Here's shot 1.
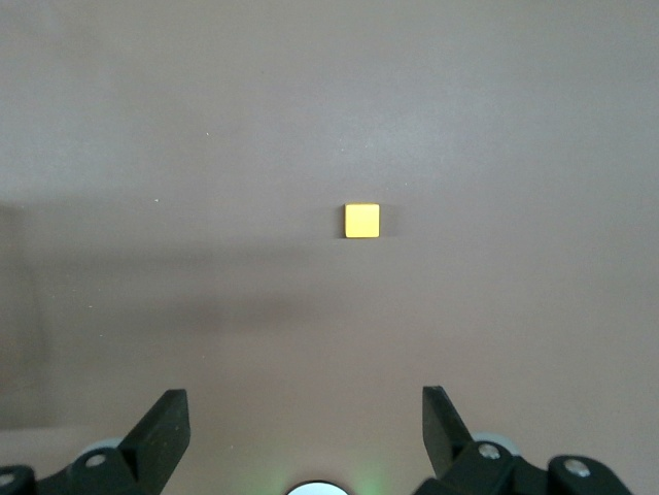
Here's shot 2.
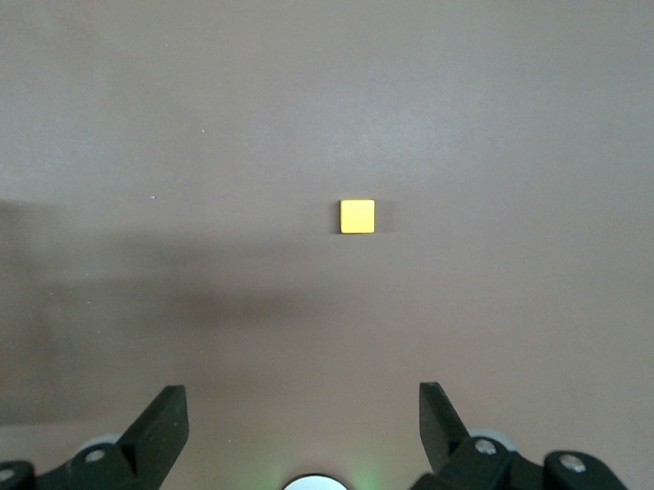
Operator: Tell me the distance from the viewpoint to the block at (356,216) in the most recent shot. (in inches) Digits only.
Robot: 25.0
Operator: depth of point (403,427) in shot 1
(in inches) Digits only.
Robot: 28.3
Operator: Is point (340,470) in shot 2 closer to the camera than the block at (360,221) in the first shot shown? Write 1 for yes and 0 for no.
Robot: 0
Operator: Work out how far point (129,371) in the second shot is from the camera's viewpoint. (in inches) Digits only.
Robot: 27.7
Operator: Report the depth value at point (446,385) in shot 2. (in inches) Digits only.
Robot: 27.9
